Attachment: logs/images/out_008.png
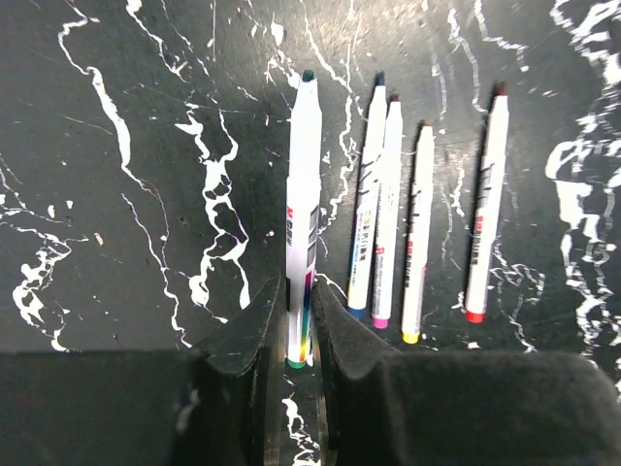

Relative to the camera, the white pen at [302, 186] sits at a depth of 4.2 inches.
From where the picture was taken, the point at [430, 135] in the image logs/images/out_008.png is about 7.5 inches away.
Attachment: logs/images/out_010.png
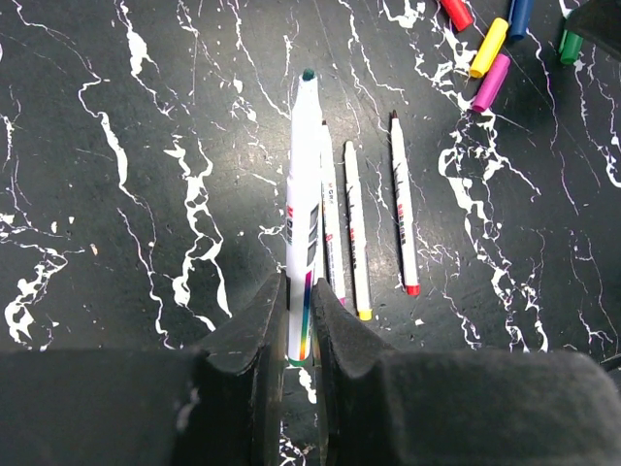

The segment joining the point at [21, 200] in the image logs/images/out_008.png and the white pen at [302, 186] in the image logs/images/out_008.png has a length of 7.2 inches.
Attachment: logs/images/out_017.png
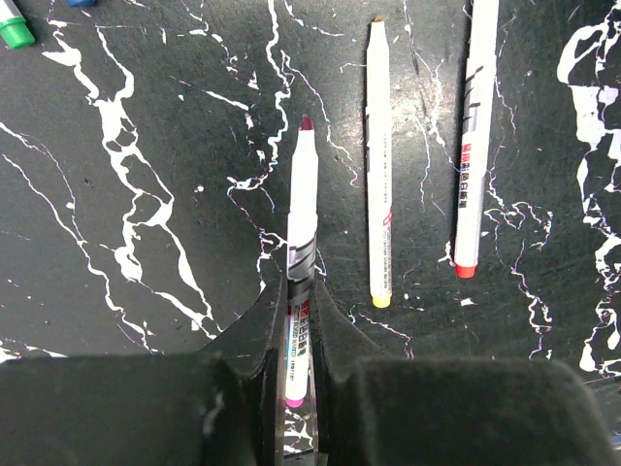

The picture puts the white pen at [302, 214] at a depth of 5.0 inches.
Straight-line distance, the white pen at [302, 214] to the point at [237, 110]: 2.3 inches.
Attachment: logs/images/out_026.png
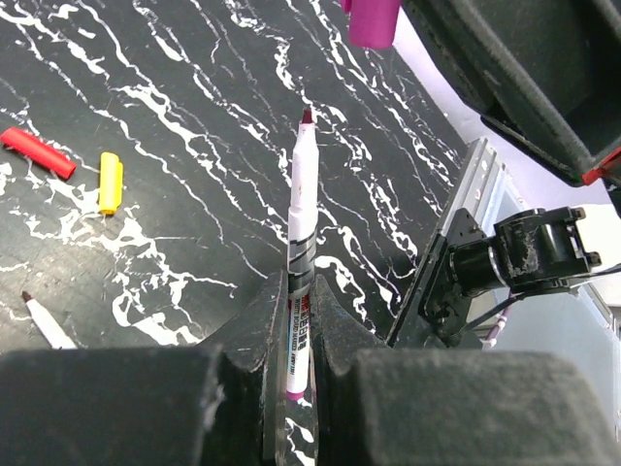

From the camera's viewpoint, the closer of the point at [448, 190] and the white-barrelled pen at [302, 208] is the white-barrelled pen at [302, 208].
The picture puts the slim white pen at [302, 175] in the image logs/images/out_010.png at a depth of 4.1 inches.
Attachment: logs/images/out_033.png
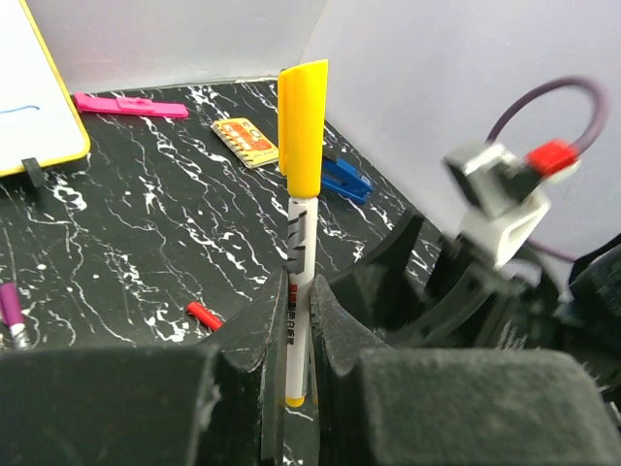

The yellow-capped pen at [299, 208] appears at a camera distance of 4.9 inches.
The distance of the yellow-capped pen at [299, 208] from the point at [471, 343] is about 4.9 inches.
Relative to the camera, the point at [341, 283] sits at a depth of 11.2 inches.
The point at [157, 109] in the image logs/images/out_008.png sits 7.5 inches from the camera.
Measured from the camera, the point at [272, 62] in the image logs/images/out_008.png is 7.2 inches away.
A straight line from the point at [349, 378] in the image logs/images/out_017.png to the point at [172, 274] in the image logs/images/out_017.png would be 6.5 inches long.
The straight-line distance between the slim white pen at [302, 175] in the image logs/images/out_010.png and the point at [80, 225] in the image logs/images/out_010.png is 8.2 inches.
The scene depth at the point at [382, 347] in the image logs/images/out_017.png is 3.2 inches.
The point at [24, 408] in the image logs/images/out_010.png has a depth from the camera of 1.2 inches.
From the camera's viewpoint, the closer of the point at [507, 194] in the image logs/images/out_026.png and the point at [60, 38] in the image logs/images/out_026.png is the point at [60, 38] in the image logs/images/out_026.png.
